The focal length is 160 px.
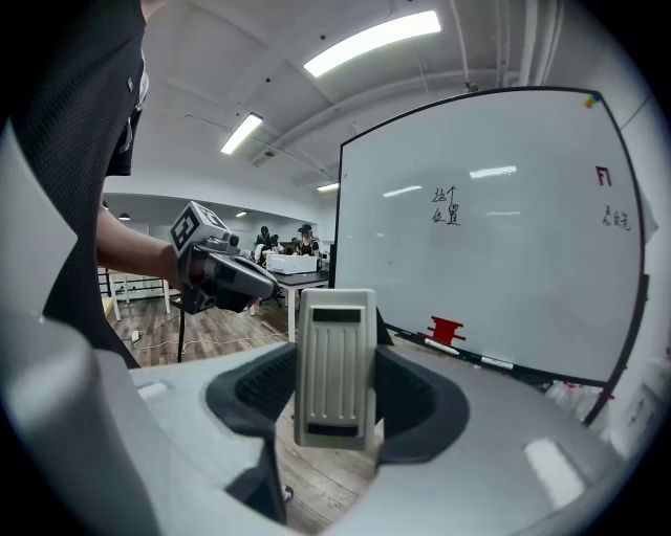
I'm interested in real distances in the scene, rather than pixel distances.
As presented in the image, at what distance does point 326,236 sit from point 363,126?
135.86 inches

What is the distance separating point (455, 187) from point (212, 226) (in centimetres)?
64.5

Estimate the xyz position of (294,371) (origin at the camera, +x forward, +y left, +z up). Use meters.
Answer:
(0.089, 0.027, -0.066)

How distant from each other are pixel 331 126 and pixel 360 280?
336.9cm

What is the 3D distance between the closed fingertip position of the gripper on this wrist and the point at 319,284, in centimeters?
193.5

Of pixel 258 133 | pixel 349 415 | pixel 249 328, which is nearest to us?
pixel 349 415

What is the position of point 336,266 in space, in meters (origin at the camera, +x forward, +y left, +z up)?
(0.857, 0.006, 0.010)

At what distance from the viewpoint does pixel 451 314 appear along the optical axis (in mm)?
446

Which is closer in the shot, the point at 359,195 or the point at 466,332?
the point at 466,332

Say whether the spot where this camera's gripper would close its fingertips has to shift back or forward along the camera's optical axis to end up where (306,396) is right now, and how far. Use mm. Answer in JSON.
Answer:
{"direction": "back", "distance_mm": 22}

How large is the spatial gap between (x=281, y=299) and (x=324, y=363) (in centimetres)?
343.4

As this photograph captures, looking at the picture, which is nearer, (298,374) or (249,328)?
(298,374)

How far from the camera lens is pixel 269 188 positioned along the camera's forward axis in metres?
4.129

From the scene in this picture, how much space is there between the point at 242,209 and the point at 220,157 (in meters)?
1.494

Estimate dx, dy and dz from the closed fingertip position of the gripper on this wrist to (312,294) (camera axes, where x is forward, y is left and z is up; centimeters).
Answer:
(-0.2, 0.9, 3.5)

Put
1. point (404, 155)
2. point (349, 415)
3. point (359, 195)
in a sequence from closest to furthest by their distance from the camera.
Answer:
point (349, 415)
point (404, 155)
point (359, 195)

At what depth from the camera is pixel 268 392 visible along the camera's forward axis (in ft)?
0.214

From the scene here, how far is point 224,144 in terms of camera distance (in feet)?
6.594

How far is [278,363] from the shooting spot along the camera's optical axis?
7.4 centimetres

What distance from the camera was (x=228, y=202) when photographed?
336.0 centimetres

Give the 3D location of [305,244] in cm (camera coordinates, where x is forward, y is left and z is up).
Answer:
(286.2, 57.7, 43.7)

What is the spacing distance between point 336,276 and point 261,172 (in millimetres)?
4549

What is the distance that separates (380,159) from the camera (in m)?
0.620

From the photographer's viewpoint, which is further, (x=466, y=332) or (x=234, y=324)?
(x=234, y=324)

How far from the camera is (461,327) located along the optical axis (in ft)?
1.376

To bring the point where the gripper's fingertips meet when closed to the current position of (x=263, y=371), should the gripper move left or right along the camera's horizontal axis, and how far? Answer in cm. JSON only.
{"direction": "left", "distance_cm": 2.7}

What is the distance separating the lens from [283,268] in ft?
7.017
